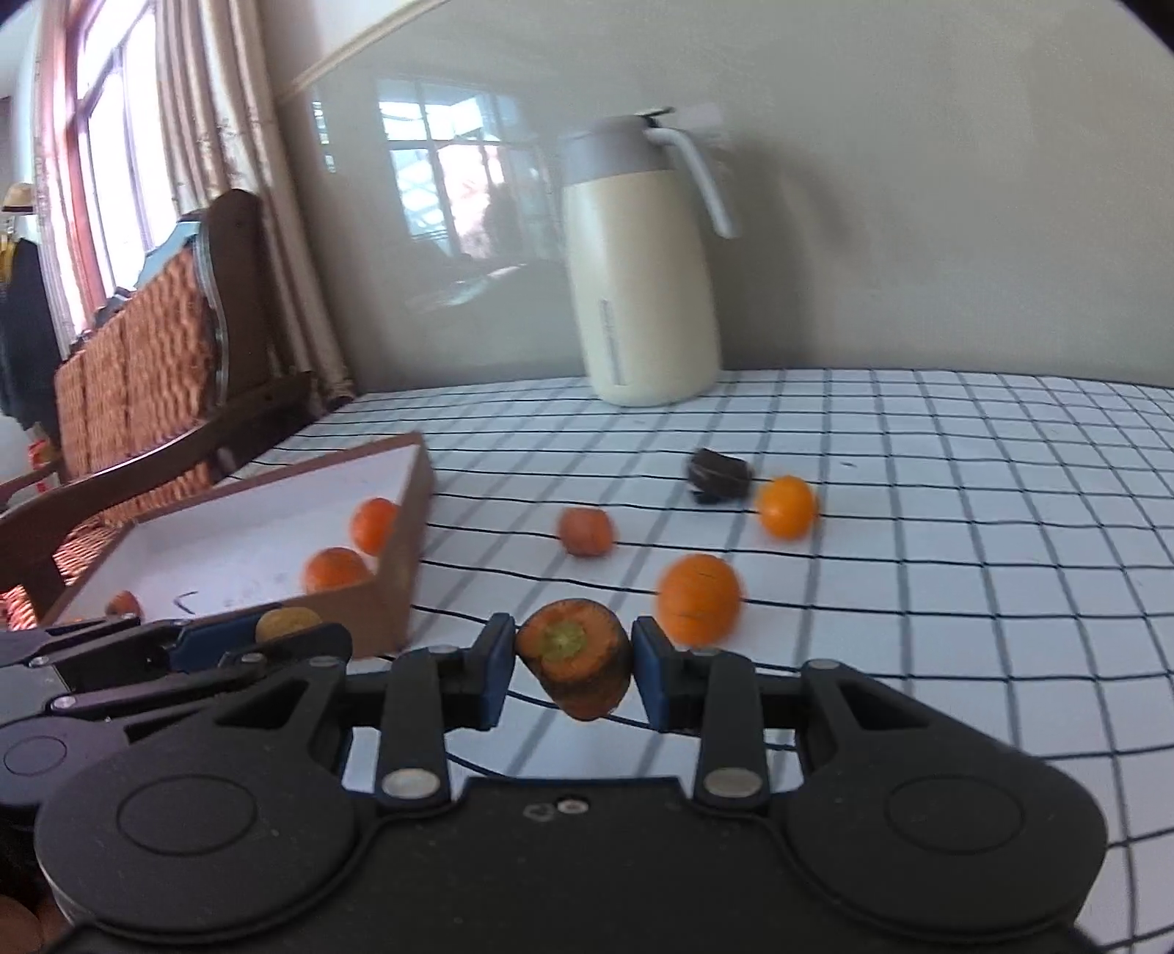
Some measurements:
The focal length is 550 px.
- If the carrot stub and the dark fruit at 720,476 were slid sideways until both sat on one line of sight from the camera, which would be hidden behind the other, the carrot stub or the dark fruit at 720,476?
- the dark fruit
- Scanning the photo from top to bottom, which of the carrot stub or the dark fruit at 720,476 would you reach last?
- the carrot stub
